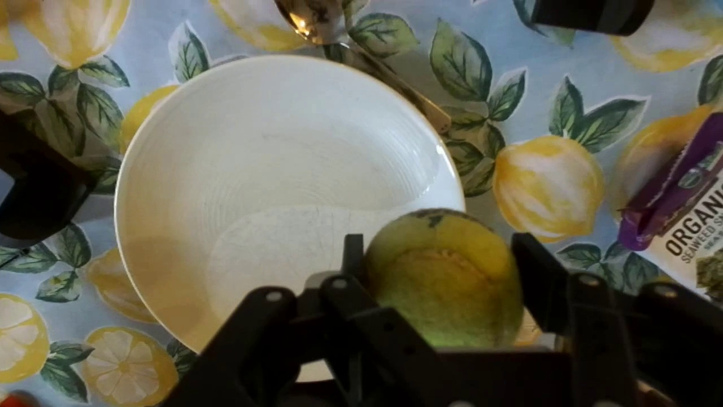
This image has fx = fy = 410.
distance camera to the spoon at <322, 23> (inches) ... 8.9
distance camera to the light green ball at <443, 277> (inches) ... 5.3
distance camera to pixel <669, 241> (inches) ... 10.1
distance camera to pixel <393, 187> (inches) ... 10.5
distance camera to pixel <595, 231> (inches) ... 11.5
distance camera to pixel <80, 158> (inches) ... 10.4
